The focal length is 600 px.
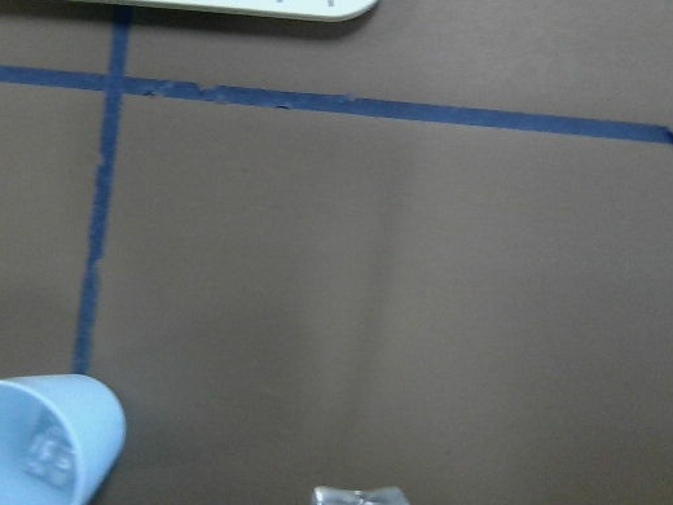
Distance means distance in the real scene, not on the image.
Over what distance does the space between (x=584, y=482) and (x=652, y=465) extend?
0.123 ft

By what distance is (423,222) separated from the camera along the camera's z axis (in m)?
0.33

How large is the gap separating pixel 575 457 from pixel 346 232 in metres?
0.17

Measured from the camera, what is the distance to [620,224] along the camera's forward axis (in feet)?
1.09

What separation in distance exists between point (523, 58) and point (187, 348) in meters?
0.25

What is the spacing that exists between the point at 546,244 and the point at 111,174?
0.805 feet

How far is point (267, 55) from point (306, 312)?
14.7cm

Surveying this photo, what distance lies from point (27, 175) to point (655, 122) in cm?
35.3

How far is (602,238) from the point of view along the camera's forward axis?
1.089ft

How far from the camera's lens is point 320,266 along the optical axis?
331 millimetres

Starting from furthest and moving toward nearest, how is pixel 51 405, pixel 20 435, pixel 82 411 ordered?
pixel 20 435 → pixel 82 411 → pixel 51 405

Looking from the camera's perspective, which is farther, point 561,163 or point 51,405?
point 561,163

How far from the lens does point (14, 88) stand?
0.34 metres

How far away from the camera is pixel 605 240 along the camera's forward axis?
33.2cm

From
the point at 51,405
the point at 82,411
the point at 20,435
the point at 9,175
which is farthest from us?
the point at 9,175

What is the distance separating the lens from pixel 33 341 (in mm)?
331

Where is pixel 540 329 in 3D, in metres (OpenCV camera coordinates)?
(0.110, 0.042, 0.330)

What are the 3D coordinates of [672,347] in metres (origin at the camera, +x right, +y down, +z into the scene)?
(0.180, 0.051, 0.330)

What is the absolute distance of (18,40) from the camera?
337 millimetres

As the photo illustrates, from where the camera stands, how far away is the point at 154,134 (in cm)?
33.5

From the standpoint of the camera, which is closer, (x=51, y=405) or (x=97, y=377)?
(x=51, y=405)

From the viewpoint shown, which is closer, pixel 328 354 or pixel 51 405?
pixel 51 405

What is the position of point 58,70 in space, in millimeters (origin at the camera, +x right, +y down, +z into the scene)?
(-160, -105, 336)
